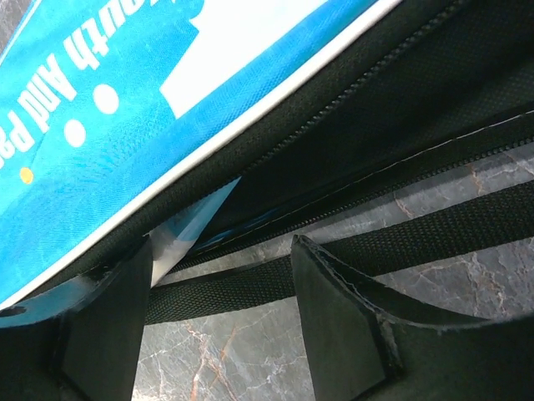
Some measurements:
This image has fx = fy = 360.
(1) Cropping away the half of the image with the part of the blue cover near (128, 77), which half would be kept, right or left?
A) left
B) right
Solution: B)
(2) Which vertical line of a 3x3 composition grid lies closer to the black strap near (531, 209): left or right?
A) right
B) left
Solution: A)
